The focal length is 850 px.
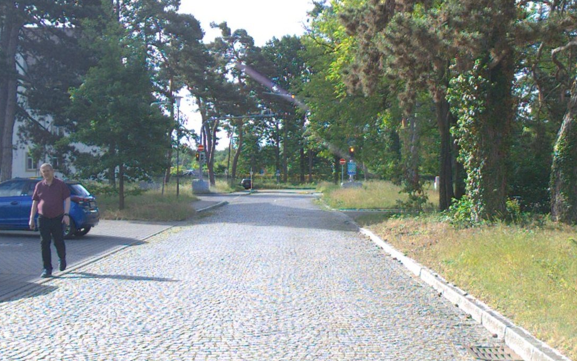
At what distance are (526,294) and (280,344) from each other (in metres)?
3.21

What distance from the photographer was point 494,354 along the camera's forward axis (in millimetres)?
7963

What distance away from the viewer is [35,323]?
934 centimetres

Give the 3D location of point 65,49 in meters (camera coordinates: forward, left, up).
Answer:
(41.78, 10.89, 6.06)

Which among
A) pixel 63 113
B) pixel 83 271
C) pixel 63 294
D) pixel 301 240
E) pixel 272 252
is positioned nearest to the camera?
pixel 63 294

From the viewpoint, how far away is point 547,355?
739 centimetres

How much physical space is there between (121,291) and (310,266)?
3.96 metres

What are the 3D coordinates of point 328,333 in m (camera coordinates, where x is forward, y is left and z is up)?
(8.60, -0.40, -1.48)

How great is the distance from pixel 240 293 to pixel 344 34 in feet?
57.0

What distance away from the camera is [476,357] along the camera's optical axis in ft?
25.2

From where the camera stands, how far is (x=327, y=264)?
15.3m

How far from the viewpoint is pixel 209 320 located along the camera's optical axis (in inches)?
362

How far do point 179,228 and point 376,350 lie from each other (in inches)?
784

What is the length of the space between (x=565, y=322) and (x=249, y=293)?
4468mm

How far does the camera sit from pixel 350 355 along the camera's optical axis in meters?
7.43

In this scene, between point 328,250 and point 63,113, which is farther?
point 63,113

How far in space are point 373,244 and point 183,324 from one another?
12.0 meters

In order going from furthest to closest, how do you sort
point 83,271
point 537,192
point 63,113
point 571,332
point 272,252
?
point 63,113 > point 537,192 > point 272,252 > point 83,271 > point 571,332

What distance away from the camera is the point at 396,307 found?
33.5 feet

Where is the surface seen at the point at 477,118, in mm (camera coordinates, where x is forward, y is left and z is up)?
(19136, -4250, 1337)

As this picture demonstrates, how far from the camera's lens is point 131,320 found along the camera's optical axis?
931 centimetres

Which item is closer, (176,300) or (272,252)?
(176,300)

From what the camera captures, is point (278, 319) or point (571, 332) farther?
point (278, 319)
